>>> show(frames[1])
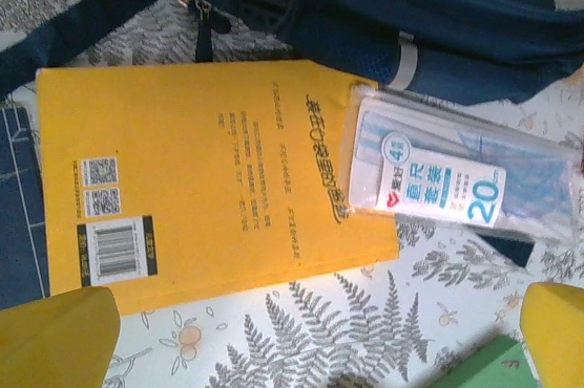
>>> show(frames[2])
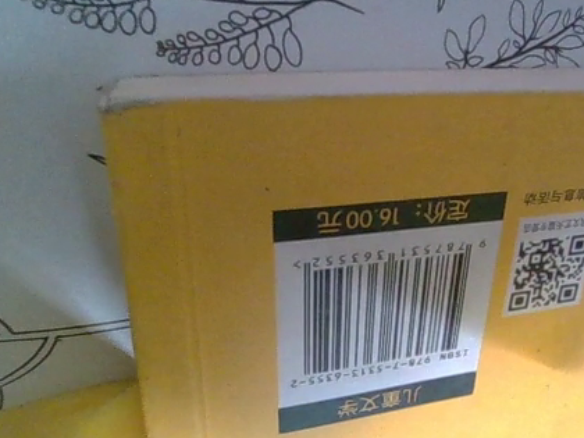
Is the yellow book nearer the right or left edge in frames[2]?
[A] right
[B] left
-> A
